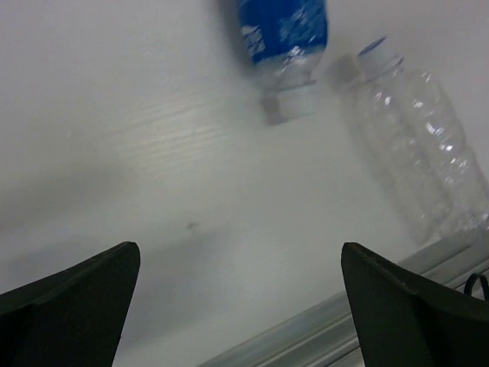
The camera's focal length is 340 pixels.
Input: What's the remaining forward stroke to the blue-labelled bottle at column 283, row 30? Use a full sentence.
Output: The gripper's remaining advance to be level with the blue-labelled bottle at column 283, row 30 is 15.0 centimeters.
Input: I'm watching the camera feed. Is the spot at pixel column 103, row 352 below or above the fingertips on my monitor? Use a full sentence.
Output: The spot at pixel column 103, row 352 appears below the fingertips in the 2D image.
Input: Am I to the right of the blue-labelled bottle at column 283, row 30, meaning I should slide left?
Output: No
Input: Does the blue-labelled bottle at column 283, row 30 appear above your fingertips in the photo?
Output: Yes.
